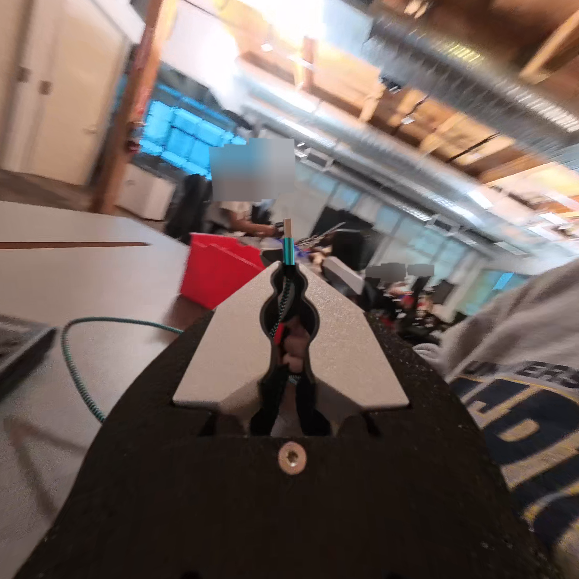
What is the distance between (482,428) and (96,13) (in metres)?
5.513

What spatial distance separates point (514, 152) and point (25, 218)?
5491 millimetres

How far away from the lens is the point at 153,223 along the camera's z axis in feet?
13.650

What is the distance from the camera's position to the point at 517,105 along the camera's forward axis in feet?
6.785

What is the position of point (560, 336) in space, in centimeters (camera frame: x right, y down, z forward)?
(26.0, 4.5, 23.3)

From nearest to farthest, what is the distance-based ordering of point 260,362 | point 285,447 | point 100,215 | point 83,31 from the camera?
point 285,447 < point 260,362 < point 100,215 < point 83,31

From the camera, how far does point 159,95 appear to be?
465.9 cm

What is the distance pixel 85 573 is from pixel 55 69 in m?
5.092

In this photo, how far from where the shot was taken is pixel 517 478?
0.581 feet

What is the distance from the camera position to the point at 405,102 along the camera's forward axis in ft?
12.445

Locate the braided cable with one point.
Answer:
(281, 305)

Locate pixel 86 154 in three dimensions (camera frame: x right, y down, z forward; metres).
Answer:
(-3.331, -2.221, 3.990)

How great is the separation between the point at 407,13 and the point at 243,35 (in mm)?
3310

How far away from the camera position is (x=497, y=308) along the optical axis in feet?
1.049

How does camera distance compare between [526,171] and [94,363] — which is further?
[526,171]

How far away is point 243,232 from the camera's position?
218.0 cm

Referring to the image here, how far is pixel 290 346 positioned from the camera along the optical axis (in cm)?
24.1

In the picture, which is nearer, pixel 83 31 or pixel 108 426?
pixel 108 426
